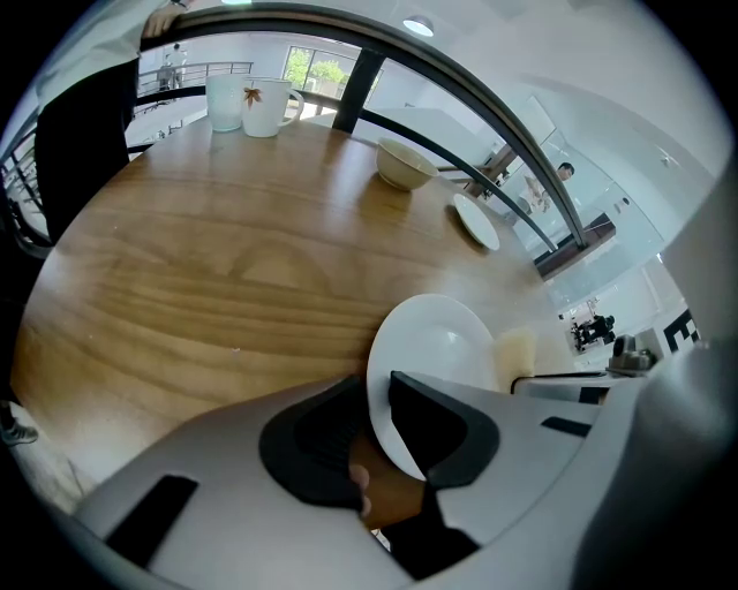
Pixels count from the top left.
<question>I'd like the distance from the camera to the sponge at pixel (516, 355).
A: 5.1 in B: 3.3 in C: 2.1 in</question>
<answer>A</answer>
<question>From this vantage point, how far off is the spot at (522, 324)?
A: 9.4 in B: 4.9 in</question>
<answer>A</answer>
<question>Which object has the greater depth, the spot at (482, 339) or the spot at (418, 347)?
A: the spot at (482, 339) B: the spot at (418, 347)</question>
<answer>A</answer>
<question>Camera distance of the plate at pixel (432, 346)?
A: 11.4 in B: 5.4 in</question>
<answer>B</answer>
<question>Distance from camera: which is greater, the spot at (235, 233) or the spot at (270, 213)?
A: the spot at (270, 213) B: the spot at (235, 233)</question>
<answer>A</answer>
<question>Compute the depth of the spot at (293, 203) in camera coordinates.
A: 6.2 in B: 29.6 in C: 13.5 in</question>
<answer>A</answer>
